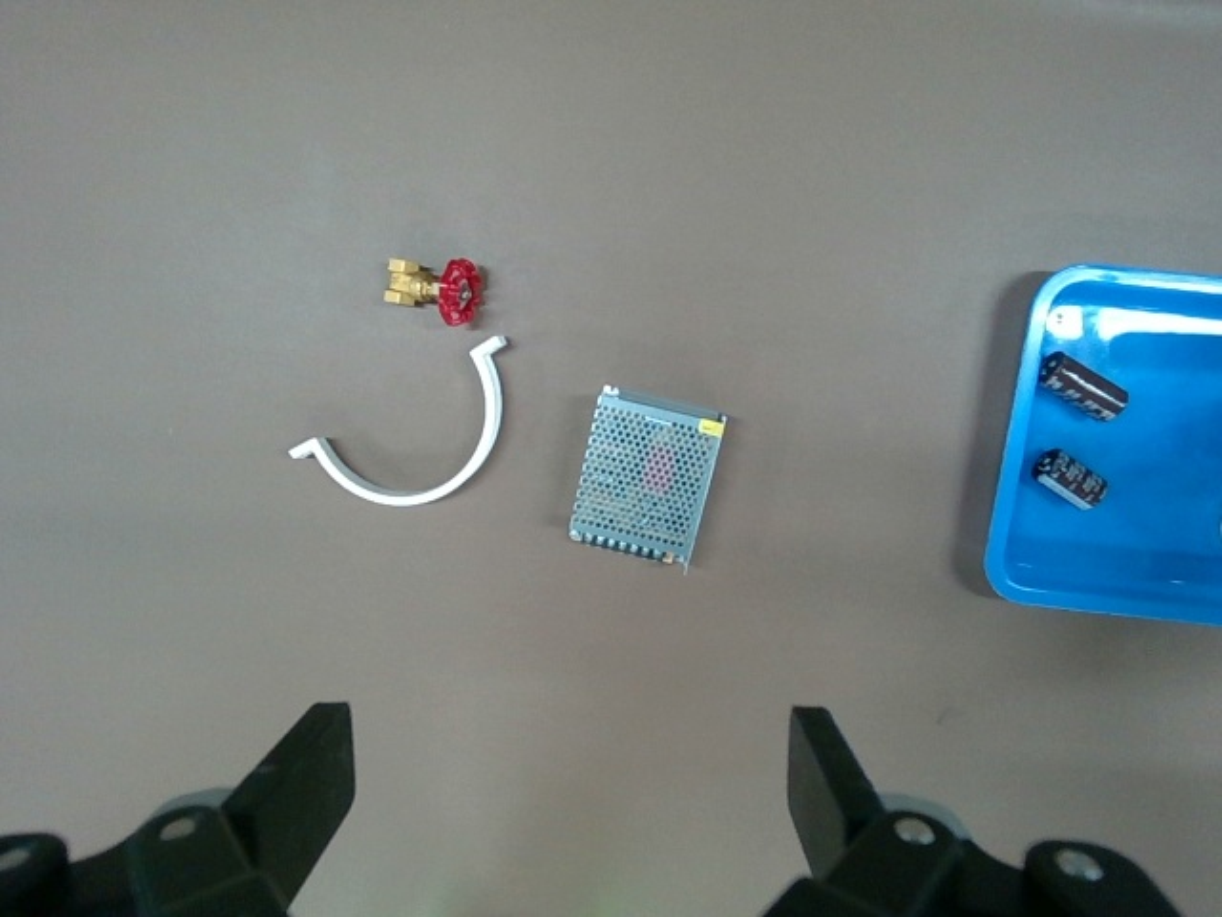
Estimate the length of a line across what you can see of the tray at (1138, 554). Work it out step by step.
True span ≈ 26.2 cm
Opposite edges: (1101, 612), (1136, 270)
Apparent span = √((1136 - 1101)² + (612 - 270)²) = 344 px
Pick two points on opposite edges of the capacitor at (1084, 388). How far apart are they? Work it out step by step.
True span ≈ 6.6 cm
Opposite edges: (1043, 363), (1120, 410)
Apparent span = √((1120 - 1043)² + (410 - 363)²) = 90 px
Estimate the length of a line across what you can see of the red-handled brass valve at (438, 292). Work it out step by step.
True span ≈ 7.7 cm
Opposite edges: (386, 292), (482, 292)
Apparent span = 482 - 386 = 96 px
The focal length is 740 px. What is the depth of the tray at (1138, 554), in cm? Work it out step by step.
Depth = focal length · true span / apparent span = 740 · 26.2 / 344 = 56.4 cm
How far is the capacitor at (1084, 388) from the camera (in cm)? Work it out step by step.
Depth = focal length · true span / apparent span = 740 · 6.6 / 90 = 54.3 cm
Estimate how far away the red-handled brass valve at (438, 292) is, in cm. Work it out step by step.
Depth = focal length · true span / apparent span = 740 · 7.7 / 96 = 59.4 cm
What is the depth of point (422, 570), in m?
0.63
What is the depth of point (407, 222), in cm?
59.2
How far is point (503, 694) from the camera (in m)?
0.65
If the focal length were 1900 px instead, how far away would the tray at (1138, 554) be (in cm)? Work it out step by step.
Depth = focal length · true span / apparent span = 1900 · 26.2 / 344 = 144.7 cm
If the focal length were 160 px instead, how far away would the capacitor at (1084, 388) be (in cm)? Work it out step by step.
Depth = focal length · true span / apparent span = 160 · 6.6 / 90 = 11.7 cm
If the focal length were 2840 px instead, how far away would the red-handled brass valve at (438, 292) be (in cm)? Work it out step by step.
Depth = focal length · true span / apparent span = 2840 · 7.7 / 96 = 227.8 cm
